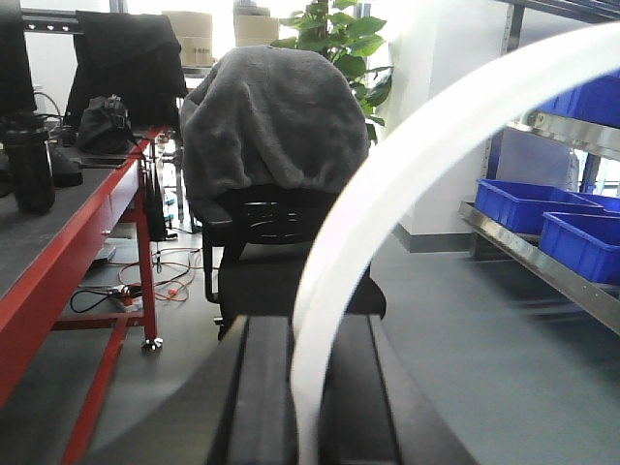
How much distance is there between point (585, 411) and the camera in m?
1.596

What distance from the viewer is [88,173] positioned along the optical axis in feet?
4.441

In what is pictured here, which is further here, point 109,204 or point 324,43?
point 324,43

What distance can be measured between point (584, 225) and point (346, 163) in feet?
3.493

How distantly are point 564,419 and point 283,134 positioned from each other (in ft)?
4.305

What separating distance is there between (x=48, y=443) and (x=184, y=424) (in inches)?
65.68

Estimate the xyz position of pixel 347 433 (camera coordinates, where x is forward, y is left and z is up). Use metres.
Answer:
(0.071, -0.007, -0.033)

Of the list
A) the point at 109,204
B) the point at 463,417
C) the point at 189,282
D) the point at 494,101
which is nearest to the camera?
the point at 494,101

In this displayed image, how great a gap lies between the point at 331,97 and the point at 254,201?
457mm

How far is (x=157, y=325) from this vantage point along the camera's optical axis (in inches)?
79.34

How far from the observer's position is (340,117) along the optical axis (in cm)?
169.7

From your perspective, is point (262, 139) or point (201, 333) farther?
point (201, 333)

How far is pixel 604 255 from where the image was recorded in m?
1.664

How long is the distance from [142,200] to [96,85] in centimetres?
54.9

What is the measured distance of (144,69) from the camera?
187.0cm

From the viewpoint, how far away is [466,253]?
8.942 ft

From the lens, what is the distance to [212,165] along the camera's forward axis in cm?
160.2

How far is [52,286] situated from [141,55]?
1.240 meters

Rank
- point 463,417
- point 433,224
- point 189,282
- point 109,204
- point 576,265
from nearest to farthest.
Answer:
point 109,204 → point 463,417 → point 576,265 → point 189,282 → point 433,224

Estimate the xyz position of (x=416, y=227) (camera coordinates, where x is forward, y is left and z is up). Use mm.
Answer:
(2673, -647, -89)

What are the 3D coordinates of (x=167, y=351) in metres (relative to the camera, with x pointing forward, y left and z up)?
(1.848, 0.509, -0.538)

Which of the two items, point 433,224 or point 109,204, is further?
point 433,224

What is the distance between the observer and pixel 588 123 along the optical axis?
171.8cm
